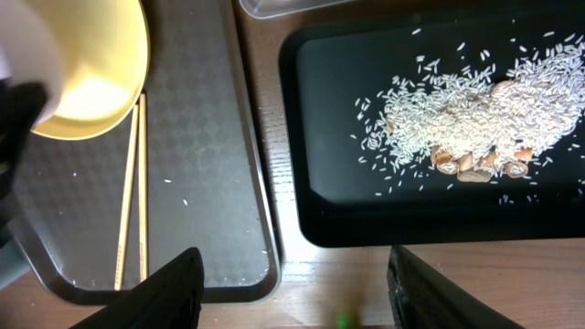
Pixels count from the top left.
Checking: how far is the surface at column 101, row 198 from the surface at column 244, row 66?
[a] 68 millimeters
[b] 147 millimeters
[c] 100 millimeters
[d] 217 millimeters
d

The surface at column 442, row 134 and the surface at column 398, row 13: distance?
[a] 106 millimeters
[b] 74 millimeters
a

From the camera, how far is the surface at column 244, row 66?
[a] 66 millimeters
[b] 130 millimeters
[c] 255 millimeters
c

What's the distance between the surface at column 267, row 209 and the surface at column 47, row 291?
[a] 165 millimeters
[b] 313 millimeters
[c] 87 millimeters
[d] 46 millimeters
b

Between the surface at column 267, row 209 and the surface at column 398, row 13, which is at greater depth?
[a] the surface at column 267, row 209
[b] the surface at column 398, row 13
a

Is the surface at column 555, row 112 nearer to the point the photo was taken from than the surface at column 47, row 291?
[a] No
[b] Yes
b

Tell me how far into the scene the surface at column 442, row 134 sits, measured from the camera.
[a] 550 millimeters
[b] 118 millimeters
[c] 254 millimeters
c

